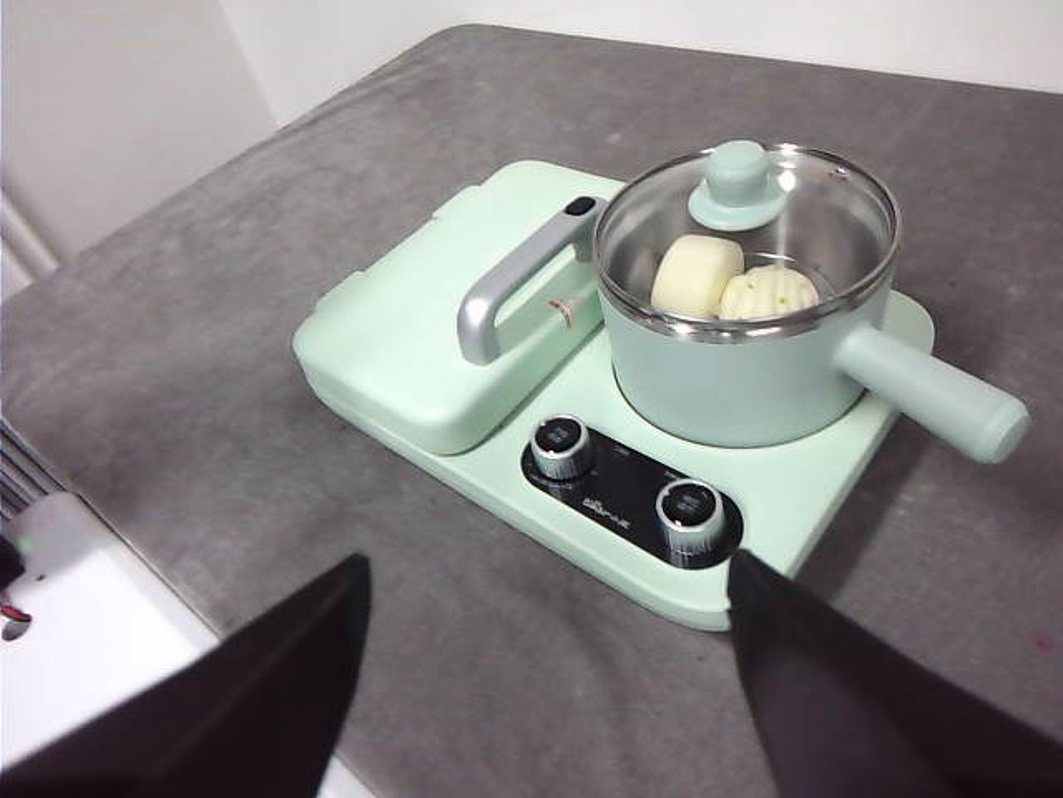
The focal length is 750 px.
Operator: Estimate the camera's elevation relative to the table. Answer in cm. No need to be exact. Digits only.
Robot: 39
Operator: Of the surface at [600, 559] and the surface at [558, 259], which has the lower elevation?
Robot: surface at [600, 559]
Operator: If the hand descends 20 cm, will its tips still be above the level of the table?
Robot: yep
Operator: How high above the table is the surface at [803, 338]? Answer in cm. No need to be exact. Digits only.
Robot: 13
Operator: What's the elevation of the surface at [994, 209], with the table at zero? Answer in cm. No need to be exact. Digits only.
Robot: 0
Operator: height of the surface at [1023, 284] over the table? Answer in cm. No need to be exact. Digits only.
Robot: 0
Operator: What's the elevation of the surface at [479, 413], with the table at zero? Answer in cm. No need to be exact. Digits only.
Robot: 8
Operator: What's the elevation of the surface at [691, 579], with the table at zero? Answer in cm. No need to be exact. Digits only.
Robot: 5
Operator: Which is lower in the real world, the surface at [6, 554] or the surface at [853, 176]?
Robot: surface at [6, 554]
